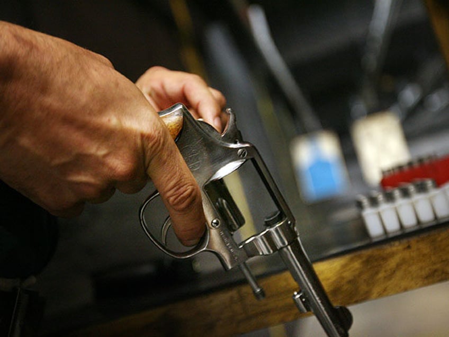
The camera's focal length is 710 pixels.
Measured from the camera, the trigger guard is 45 centimetres away.
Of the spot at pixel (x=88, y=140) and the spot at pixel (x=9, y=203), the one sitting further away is the spot at pixel (x=9, y=203).
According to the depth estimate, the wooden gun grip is 42 centimetres from the camera.
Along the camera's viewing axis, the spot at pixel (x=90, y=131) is 39 centimetres out.
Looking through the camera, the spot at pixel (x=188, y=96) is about 54 centimetres away.
